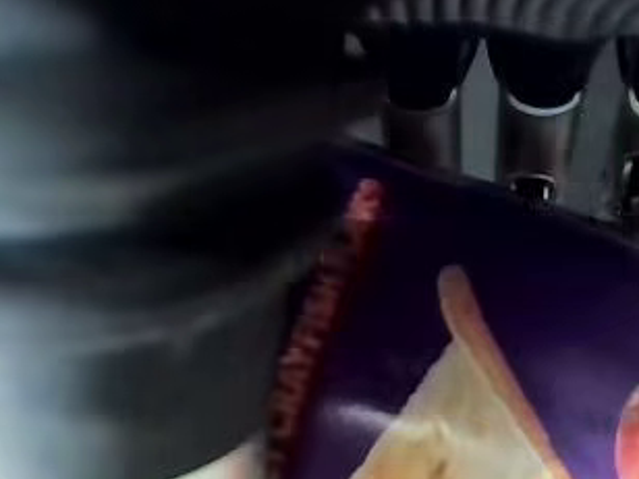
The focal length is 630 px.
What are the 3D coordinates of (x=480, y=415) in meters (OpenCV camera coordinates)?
(0.021, 0.024, 0.080)

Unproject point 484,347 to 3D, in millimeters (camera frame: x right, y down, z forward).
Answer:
(22, 15, 83)

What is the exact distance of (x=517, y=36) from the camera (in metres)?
0.102

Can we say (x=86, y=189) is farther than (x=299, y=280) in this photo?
No

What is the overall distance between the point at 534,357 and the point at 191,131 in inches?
2.14

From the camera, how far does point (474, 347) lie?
0.083m

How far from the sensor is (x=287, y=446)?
84mm

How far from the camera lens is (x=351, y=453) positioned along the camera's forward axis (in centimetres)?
8.3

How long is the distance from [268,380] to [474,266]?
0.035 m

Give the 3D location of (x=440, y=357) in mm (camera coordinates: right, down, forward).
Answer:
(16, 16, 83)

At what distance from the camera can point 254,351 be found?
0.063 meters

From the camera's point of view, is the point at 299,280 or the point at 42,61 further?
the point at 299,280

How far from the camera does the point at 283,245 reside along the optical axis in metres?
0.059

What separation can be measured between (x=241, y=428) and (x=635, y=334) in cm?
5.4

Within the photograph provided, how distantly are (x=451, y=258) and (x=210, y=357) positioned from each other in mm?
41

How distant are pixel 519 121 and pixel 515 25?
50 mm

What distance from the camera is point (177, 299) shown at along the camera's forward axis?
5.4 centimetres

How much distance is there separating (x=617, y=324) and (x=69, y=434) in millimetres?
67

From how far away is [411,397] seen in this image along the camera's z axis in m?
0.082

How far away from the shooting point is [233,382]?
63 mm

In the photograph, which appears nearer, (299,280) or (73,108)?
(73,108)
